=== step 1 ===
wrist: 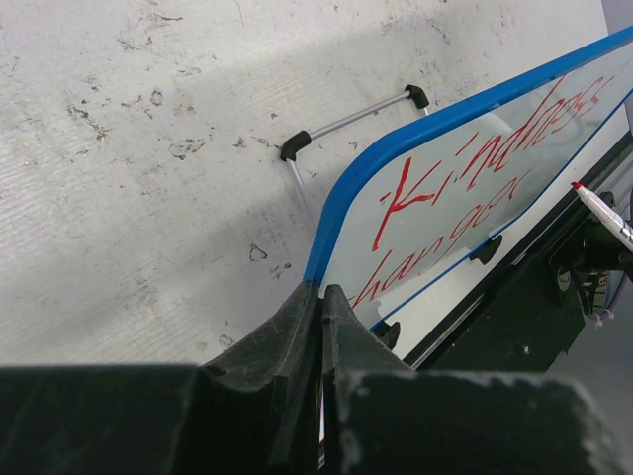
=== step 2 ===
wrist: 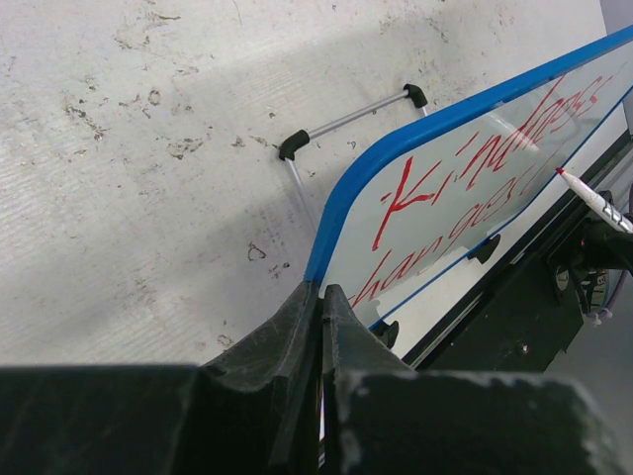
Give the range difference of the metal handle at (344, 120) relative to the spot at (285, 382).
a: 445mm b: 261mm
b: 261mm

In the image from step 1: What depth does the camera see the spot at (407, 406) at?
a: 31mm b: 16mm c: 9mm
a: 31mm

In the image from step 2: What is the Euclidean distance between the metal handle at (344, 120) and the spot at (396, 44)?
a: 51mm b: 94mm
b: 94mm

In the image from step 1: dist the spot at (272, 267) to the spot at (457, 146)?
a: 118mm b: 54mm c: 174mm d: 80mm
c: 174mm

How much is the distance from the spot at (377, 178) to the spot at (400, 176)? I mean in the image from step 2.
14mm.

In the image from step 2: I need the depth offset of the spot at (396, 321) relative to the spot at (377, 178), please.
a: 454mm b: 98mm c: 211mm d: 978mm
c: 211mm

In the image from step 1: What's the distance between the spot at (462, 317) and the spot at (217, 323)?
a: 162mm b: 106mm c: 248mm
c: 248mm

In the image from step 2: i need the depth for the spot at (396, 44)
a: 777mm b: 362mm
b: 362mm

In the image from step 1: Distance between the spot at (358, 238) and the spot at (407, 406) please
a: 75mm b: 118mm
b: 118mm

